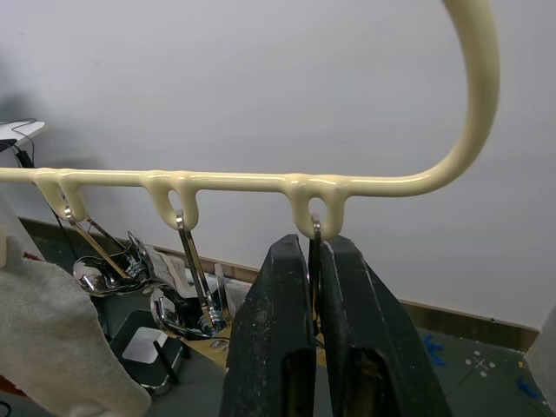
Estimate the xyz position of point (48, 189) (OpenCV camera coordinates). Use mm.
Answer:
(-79, -6, 115)

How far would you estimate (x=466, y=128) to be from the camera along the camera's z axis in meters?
0.075

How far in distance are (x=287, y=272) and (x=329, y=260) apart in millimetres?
12

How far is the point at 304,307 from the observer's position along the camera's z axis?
0.067m

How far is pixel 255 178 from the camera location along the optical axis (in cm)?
9.7

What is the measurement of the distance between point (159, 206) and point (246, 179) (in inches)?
1.25

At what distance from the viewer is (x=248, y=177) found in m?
0.096

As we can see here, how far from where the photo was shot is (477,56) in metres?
0.072

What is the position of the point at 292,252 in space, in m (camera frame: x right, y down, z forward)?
(0.003, 0.011, 0.084)

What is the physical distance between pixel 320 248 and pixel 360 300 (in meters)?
0.024

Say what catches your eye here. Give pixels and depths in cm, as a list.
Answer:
- outermost metal clip [315, 227]: 9.6 cm

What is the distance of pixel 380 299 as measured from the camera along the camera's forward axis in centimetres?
6.9

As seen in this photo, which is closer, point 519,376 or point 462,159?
point 462,159

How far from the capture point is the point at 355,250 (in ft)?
0.272

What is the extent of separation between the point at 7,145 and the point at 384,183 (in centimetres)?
110.6

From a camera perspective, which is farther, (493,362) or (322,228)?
(493,362)

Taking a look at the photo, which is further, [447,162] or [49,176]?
[49,176]

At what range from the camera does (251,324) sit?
2.54 inches
